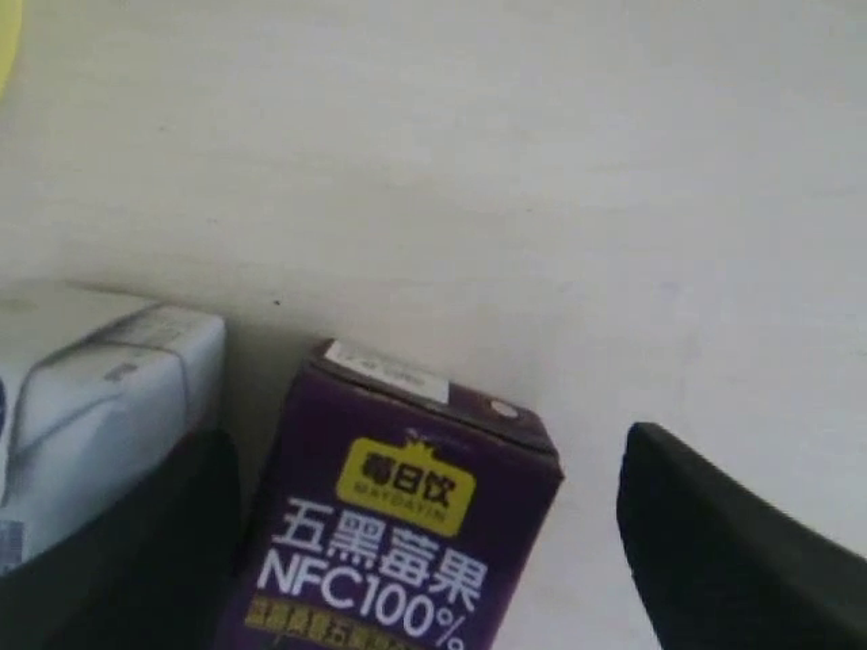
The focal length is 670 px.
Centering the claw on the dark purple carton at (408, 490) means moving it 0.3cm to the left and 0.0cm down.
